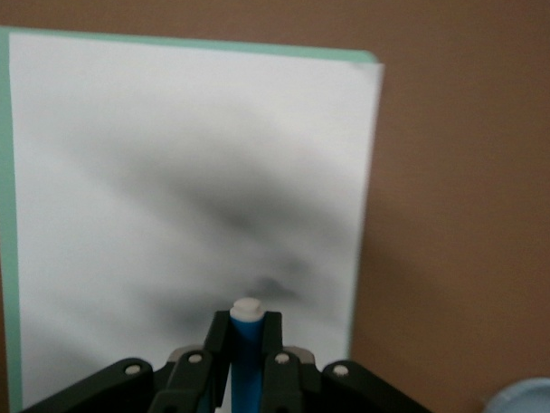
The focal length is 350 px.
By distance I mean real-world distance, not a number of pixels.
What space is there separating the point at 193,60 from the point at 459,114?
0.158m

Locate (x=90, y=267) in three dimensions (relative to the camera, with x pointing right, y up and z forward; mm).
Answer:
(-113, -38, 213)

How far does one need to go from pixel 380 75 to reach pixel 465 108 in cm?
5.5

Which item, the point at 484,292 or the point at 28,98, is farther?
the point at 484,292

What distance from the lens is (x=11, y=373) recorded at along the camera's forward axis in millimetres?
223

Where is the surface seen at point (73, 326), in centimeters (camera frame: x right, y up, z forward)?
(-12.8, -7.6, 21.9)

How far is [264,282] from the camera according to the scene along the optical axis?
0.713ft

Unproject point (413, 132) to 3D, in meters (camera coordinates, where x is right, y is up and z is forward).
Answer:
(0.082, 0.043, 0.206)

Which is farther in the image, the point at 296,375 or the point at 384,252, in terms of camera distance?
the point at 384,252

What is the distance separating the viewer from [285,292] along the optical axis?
0.219m

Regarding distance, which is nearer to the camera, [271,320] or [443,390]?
[271,320]

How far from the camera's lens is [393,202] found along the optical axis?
0.696 feet

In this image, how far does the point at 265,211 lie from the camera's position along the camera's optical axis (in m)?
0.210

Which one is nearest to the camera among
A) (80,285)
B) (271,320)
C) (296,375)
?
(296,375)

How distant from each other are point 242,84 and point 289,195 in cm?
6.9

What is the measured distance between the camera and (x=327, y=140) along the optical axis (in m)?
0.205

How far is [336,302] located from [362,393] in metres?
0.123

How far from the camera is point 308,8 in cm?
19.4

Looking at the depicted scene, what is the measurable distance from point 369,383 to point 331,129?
140 mm

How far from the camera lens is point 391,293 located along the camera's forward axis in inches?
8.72

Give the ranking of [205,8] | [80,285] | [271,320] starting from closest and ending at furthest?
[271,320]
[205,8]
[80,285]

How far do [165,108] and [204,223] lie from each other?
0.230 feet

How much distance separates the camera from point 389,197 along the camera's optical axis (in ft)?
0.695
